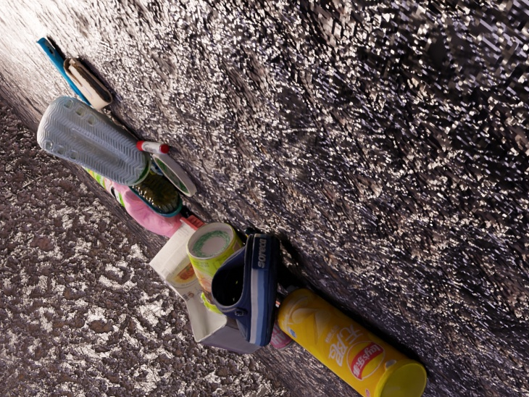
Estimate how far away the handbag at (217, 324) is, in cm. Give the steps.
Opposite edges: (191, 296), (253, 353)
True span across the line of sight ≈ 17.2 cm
Apparent span = √((253 − 191)² + (353 − 296)²) = 84 px
Focal length ≈ 660 px
Distance from the camera = focal length × true span ÷ apparent span = 660 × 17.2 ÷ 84 = 135.1 cm
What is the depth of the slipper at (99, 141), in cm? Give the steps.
Opposite edges: (42, 115), (147, 168)
True span across the line of sight ≈ 20.0 cm
Apparent span = √((147 − 42)² + (168 − 115)²) = 118 px
Distance from the camera = focal length × true span ÷ apparent span = 660 × 20.0 ÷ 118 = 111.9 cm
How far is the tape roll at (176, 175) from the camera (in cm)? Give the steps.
Opposite edges: (156, 153), (195, 194)
True span across the line of sight ≈ 8.7 cm
Apparent span = √((195 − 156)² + (194 − 153)²) = 57 px
Distance from the camera = focal length × true span ÷ apparent span = 660 × 8.7 ÷ 57 = 100.7 cm
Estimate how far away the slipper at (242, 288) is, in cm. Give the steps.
Opposite edges: (257, 231), (247, 341)
True span across the line of sight ≈ 15.0 cm
Apparent span = √((257 − 247)² + (341 − 231)²) = 110 px
Distance from the camera = focal length × true span ÷ apparent span = 660 × 15.0 ÷ 110 = 90.0 cm
